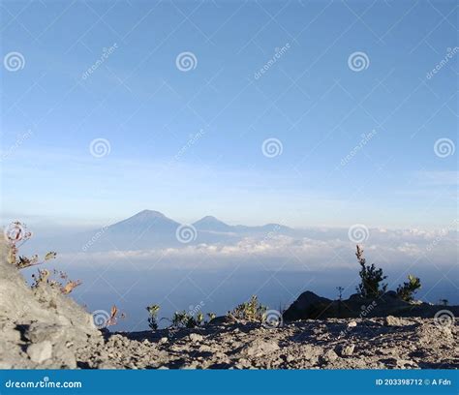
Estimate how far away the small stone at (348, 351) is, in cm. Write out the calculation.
Edges: (340, 350), (354, 350)
Actual size ≈ 24.2 cm
Apparent size = 354 − 340 = 14 px
Focal length ≈ 530 px
Depth = focal length × actual size / apparent size = 530 × 24.2 / 14 = 916.1 cm
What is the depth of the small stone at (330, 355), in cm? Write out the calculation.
Edges: (322, 357), (338, 357)
Actual size ≈ 27.2 cm
Apparent size = 338 − 322 = 16 px
Depth = focal length × actual size / apparent size = 530 × 27.2 / 16 = 901.0 cm
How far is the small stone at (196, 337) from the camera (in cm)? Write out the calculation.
Edges: (189, 338), (203, 337)
Actual size ≈ 27.7 cm
Apparent size = √((203 − 189)² + (338 − 337)²) = 14 px
Depth = focal length × actual size / apparent size = 530 × 27.7 / 14 = 1048.6 cm
